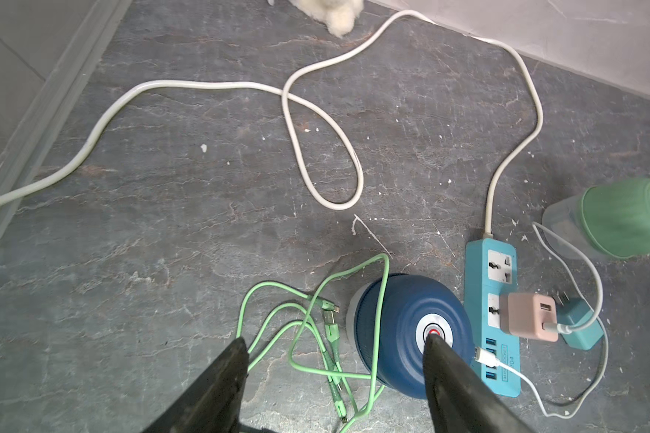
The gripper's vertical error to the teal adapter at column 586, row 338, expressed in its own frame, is 17.7 centimetres down.
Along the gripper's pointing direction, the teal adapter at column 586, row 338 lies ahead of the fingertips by 14.1 centimetres.
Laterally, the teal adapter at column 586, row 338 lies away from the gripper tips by 30.3 centimetres to the right.
